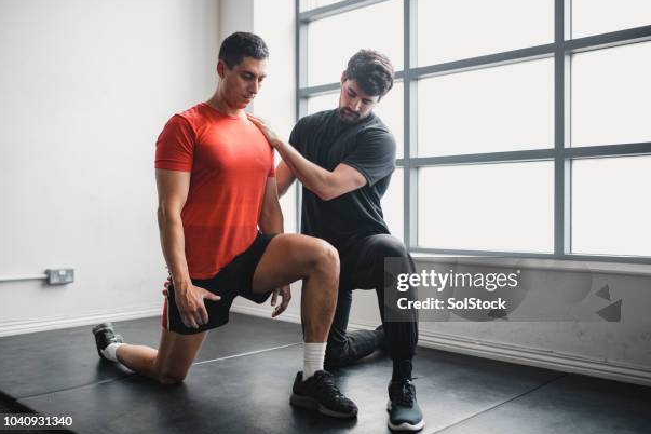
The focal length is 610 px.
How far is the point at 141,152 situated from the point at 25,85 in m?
0.81

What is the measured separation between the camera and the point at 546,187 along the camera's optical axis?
3.08m

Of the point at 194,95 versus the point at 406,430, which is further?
the point at 194,95

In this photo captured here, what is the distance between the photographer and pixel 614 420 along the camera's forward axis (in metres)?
2.09

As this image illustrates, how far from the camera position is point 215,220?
2.14 m

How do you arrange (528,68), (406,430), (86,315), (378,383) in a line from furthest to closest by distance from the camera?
(86,315), (528,68), (378,383), (406,430)

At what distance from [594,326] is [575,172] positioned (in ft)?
2.51

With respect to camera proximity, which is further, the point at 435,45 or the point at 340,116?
the point at 435,45

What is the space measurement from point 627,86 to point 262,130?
175 centimetres

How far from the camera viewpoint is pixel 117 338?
2846 millimetres

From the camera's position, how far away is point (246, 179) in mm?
2191

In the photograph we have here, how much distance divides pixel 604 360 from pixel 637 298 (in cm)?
31

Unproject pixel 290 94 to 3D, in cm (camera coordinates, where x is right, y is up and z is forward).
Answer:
(-24, 86, 430)

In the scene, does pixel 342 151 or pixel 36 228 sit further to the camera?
pixel 36 228

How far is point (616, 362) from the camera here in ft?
8.51

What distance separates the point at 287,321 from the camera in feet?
12.9

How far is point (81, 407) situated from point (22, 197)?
1.71m

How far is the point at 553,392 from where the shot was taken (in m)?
2.41

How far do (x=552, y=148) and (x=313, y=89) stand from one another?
1.76 m

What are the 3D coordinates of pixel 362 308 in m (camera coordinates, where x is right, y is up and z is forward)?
(0.21, -0.53, 3.53)

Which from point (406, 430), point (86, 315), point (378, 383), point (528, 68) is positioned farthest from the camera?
point (86, 315)

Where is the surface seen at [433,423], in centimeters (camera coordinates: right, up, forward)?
(36, -68, 202)

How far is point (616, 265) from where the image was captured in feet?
8.73
